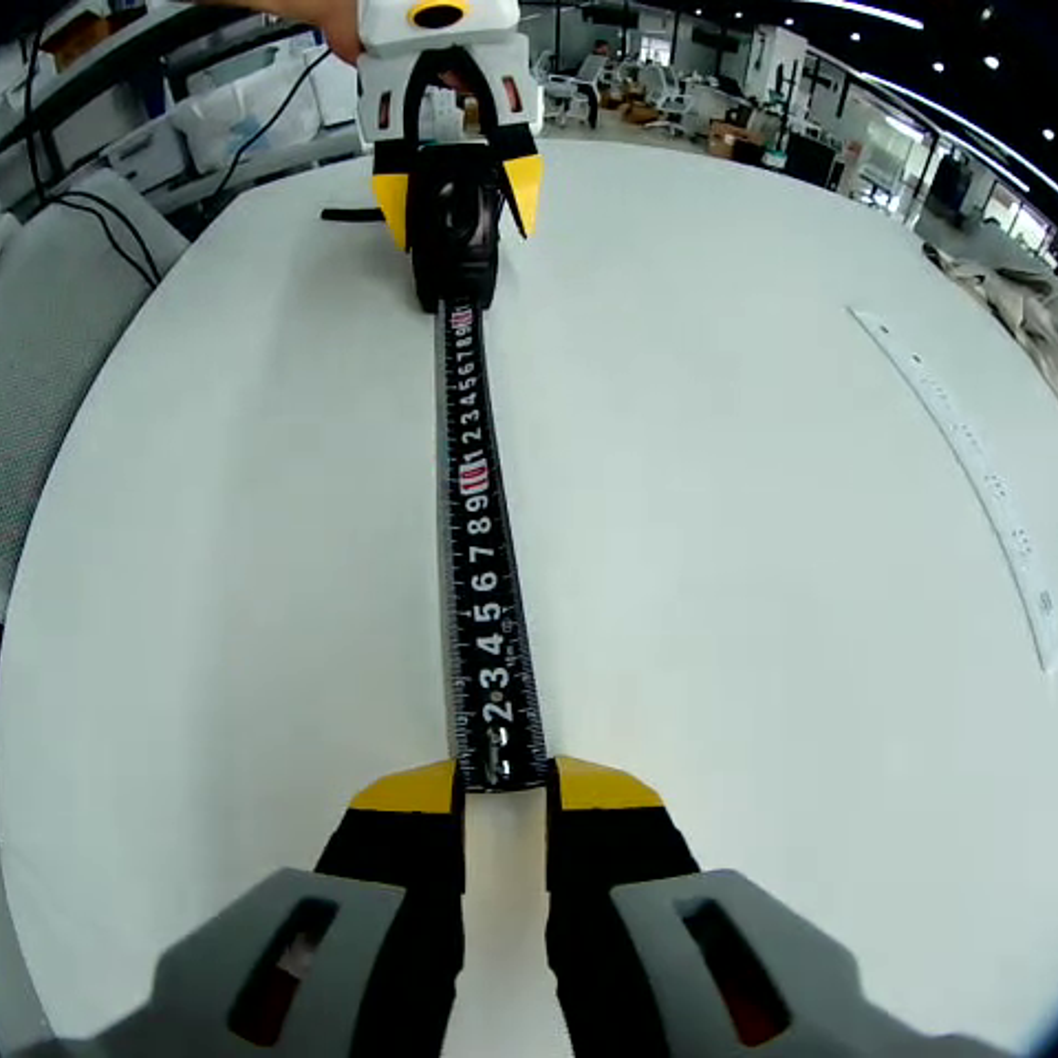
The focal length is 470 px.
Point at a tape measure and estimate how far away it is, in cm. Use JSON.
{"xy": [497, 732], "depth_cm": 11.8}
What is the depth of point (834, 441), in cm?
19.0
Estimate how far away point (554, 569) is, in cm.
15.8
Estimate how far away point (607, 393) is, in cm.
19.8
